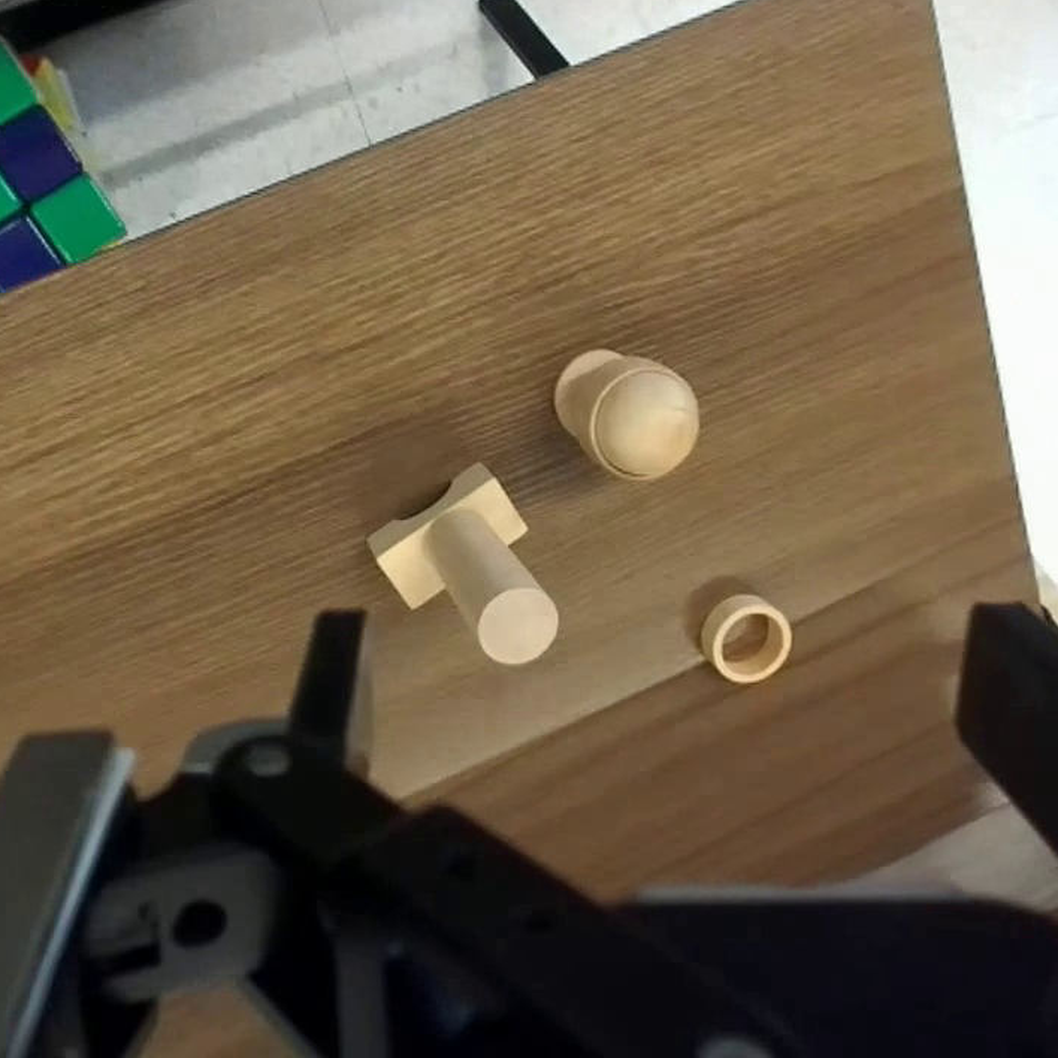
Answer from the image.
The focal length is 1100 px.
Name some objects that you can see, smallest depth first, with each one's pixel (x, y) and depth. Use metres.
- wooden cylinder: [510, 616], 0.390 m
- wooden ring: [728, 613], 0.534 m

